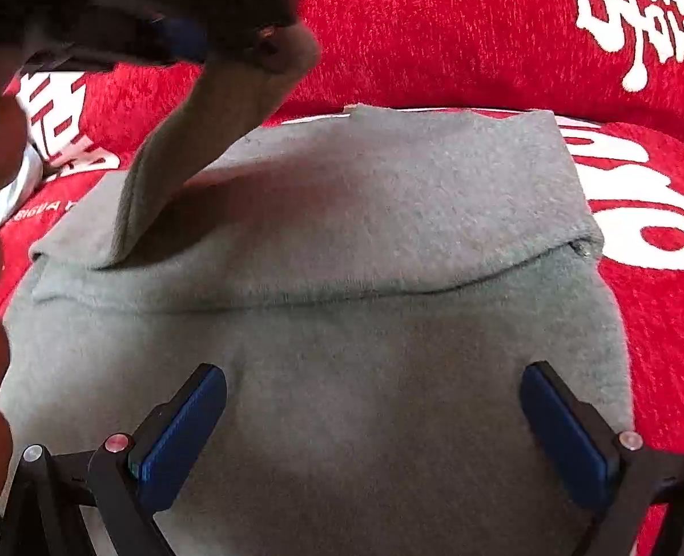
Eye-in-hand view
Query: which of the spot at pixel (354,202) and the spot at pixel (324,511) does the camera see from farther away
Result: The spot at pixel (354,202).
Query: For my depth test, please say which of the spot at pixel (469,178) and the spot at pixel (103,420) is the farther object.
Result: The spot at pixel (469,178).
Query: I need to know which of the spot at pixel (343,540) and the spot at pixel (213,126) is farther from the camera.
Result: The spot at pixel (213,126).
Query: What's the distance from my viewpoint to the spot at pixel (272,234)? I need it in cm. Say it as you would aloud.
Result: Seventeen centimetres.
